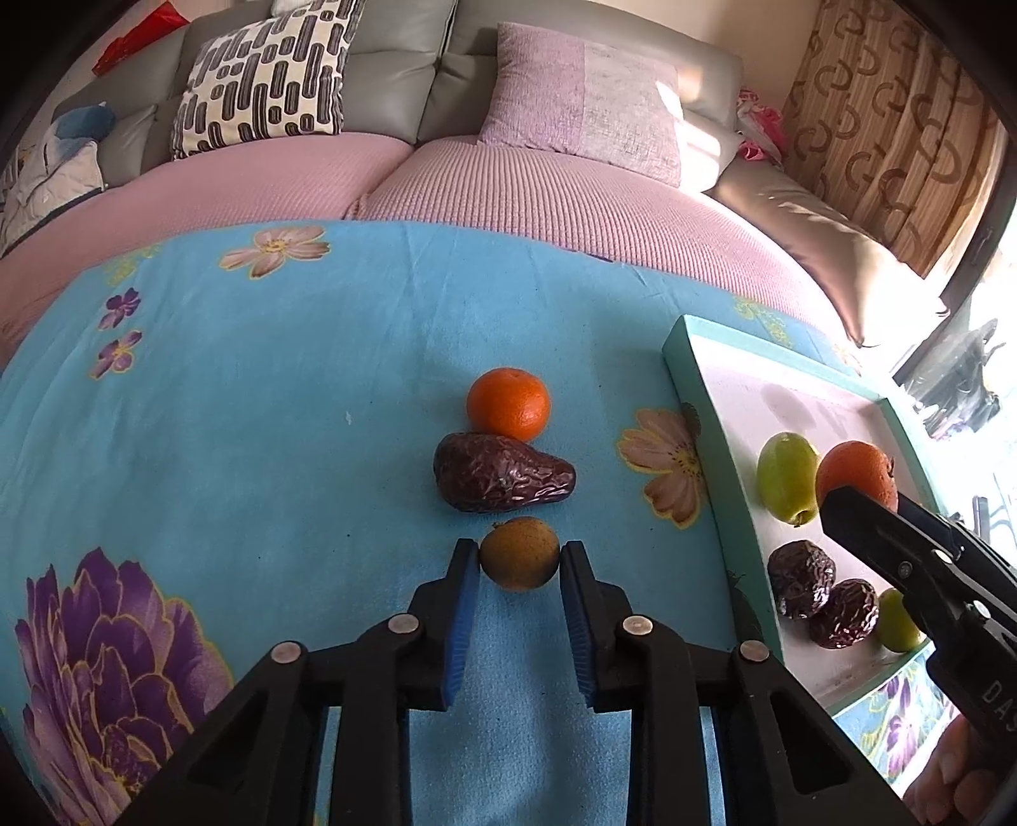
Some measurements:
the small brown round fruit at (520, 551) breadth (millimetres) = 24
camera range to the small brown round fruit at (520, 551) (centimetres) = 11.4
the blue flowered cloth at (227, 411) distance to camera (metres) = 0.146
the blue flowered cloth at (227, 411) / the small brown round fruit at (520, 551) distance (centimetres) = 14.8
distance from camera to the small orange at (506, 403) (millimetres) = 157
